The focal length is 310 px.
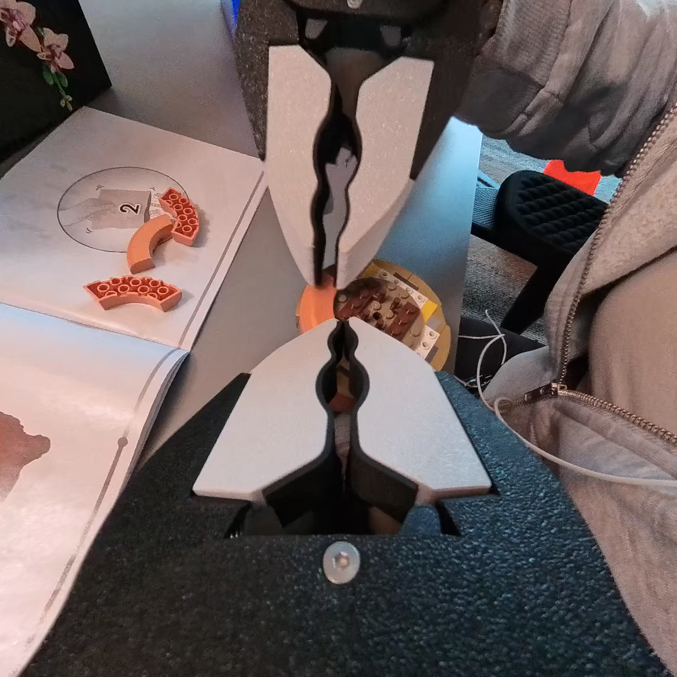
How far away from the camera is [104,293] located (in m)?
0.202

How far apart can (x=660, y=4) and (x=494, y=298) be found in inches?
40.51

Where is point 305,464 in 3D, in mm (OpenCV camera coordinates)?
(-7, 28, 69)

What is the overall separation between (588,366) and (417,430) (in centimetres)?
17.7

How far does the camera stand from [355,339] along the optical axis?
0.113 m

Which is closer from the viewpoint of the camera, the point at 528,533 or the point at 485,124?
the point at 528,533

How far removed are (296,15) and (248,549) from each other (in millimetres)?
173

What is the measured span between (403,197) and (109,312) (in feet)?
0.640

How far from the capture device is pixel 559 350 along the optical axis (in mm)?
193

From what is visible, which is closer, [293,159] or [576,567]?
[576,567]

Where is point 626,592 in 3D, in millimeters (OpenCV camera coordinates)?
(113, 99, 120)

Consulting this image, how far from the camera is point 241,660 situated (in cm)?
4.0

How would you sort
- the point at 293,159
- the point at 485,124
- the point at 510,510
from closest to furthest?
the point at 510,510 → the point at 293,159 → the point at 485,124

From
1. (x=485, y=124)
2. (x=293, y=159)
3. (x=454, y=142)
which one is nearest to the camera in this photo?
(x=293, y=159)

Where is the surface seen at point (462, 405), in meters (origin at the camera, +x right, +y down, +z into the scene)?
(0.033, 0.018, 0.083)

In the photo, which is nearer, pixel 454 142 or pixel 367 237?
pixel 367 237

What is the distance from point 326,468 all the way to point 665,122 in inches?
8.43

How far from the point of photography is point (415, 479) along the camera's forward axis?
65 mm

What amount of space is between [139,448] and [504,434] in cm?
18.3

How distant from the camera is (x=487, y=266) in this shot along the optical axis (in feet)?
4.021

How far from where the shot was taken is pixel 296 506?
0.071 metres

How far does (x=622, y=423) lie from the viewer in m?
0.143

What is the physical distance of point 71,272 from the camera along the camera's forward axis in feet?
0.703
